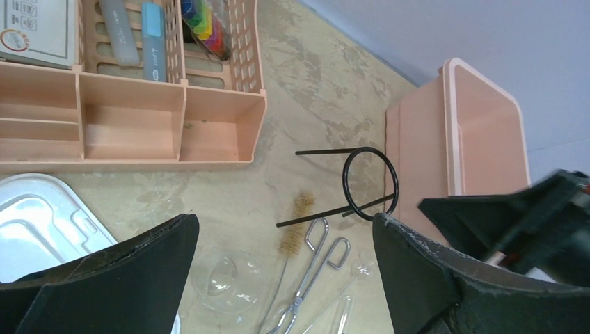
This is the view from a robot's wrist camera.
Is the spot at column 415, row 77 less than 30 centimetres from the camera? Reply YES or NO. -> NO.
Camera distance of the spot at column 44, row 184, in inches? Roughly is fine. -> Around 10 inches.
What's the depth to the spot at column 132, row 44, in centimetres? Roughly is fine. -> Around 32 centimetres.
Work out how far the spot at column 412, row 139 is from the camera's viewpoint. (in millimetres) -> Around 469 millimetres.
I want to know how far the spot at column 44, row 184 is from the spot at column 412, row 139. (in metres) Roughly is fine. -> Around 0.46 metres.
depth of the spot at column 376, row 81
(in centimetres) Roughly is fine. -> Around 55 centimetres.
